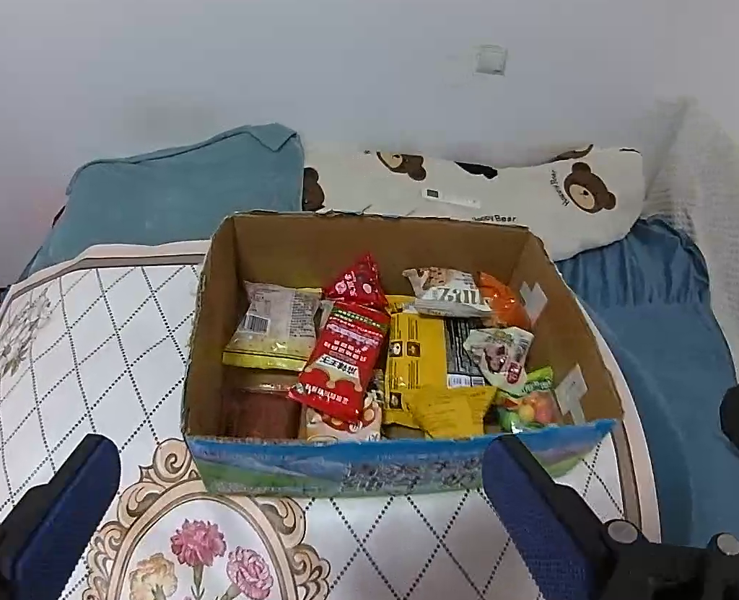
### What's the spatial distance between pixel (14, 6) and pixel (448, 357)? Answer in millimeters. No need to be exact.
1344

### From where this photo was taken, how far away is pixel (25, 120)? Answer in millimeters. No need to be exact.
969

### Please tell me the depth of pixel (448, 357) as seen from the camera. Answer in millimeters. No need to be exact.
407

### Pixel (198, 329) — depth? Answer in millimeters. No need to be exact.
309

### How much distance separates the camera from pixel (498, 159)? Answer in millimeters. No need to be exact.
1219

